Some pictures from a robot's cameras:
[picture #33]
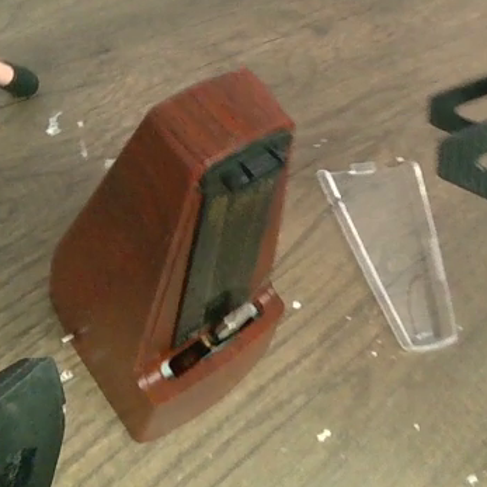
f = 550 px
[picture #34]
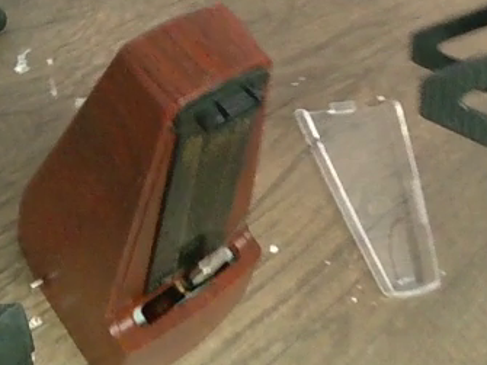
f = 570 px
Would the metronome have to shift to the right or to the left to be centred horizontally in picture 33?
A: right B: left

A

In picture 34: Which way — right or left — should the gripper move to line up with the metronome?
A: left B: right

A

